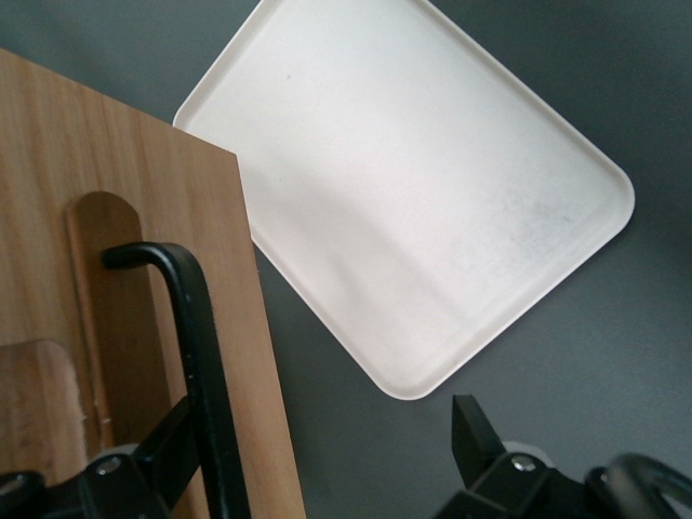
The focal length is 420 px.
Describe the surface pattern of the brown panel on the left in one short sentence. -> It has a light wood grain with streaks running along it.
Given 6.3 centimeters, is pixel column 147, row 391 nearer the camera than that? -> No
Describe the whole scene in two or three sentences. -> A pale, shallow rectangular piece with rounded corners and a raised rim lies at an angle on a plain dark grey surface. A wood-grained panel with rounded brown shapes on it fills the left side, with a bent black bar in front of it. Black mechanical parts with metal screws show along the bottom edge.
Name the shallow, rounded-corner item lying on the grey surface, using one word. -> Tray
